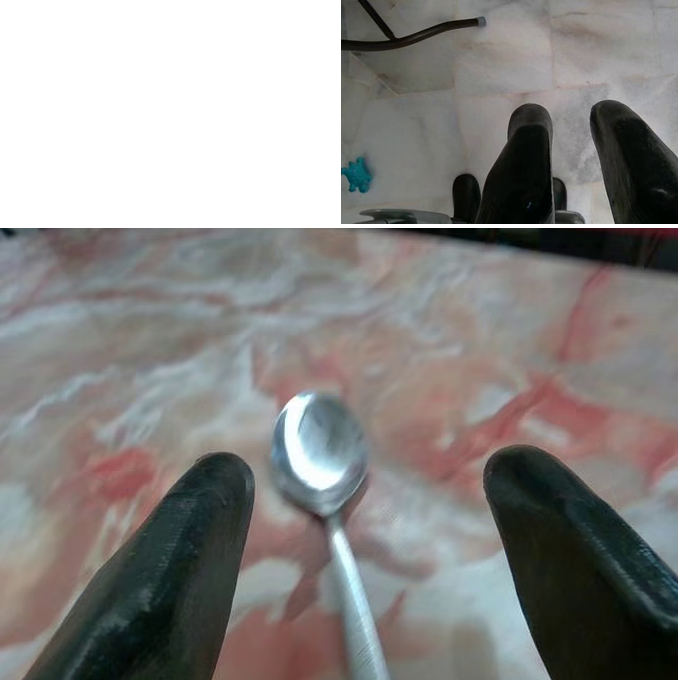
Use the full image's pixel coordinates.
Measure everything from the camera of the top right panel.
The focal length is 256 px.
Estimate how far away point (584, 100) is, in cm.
65.3
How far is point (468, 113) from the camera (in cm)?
67.0
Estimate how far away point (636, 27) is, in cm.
67.3
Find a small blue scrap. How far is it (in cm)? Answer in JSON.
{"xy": [356, 175], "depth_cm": 65.1}
